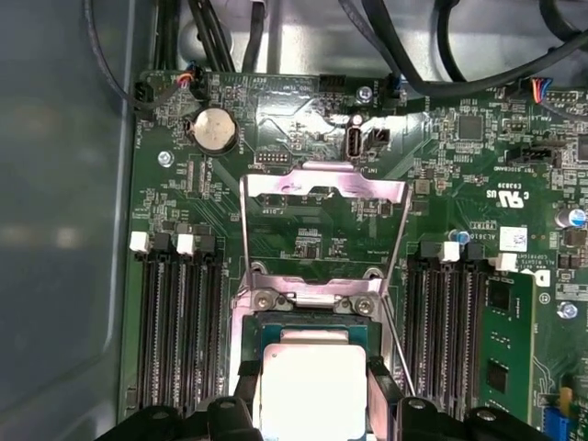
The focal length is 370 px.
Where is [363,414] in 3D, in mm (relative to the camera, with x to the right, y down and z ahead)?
(29, 78, 148)

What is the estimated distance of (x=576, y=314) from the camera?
0.17 m

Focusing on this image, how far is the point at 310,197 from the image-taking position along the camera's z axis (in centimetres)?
17.4

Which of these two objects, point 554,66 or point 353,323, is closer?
point 353,323

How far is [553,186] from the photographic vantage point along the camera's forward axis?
6.83 inches

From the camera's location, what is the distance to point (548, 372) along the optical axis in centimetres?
17.1

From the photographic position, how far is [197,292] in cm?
17.0

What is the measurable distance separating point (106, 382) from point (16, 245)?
8.5 centimetres

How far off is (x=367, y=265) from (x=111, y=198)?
122mm

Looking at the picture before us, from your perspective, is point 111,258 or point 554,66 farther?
point 554,66

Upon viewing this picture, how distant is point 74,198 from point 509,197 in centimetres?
19.0

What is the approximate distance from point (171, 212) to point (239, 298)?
0.172ft

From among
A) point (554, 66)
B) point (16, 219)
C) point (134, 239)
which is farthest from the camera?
point (554, 66)

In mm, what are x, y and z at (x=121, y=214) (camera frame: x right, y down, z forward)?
(-80, -5, 170)

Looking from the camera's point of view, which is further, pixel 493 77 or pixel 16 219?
pixel 493 77

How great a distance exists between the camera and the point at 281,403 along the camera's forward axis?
14.5cm

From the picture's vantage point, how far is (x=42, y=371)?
4.84 inches

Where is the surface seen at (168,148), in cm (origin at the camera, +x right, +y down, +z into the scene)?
(-6.0, -3.7, 17.6)

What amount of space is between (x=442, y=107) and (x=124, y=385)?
0.20m

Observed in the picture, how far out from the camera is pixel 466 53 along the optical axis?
0.622 ft

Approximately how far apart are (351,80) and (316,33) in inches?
1.48

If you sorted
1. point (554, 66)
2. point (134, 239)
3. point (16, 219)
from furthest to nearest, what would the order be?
point (554, 66) > point (134, 239) > point (16, 219)

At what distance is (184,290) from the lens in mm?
170
